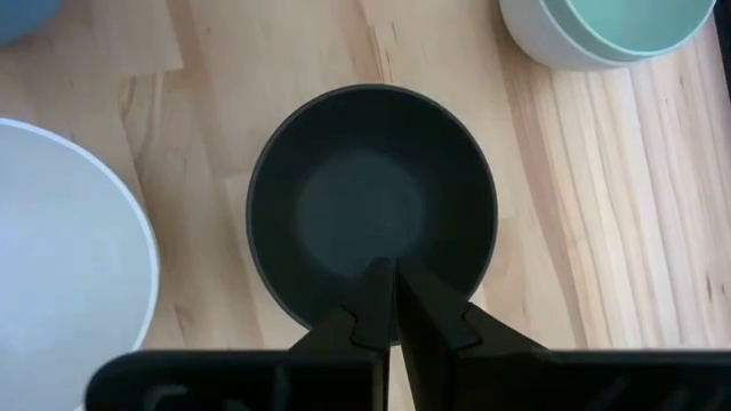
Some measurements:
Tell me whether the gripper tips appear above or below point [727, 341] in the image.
Above.
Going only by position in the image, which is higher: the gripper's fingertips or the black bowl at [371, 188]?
The black bowl at [371, 188].
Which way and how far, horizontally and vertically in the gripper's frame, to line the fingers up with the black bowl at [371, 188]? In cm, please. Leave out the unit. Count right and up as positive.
-0.4, -2.5
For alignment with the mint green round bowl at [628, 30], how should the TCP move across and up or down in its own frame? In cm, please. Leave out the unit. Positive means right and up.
19.7, 8.6
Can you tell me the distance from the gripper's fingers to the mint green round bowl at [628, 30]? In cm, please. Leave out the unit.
30.9
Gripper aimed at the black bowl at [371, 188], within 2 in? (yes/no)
Yes.
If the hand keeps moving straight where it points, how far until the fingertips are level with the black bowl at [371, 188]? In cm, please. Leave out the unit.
16.0
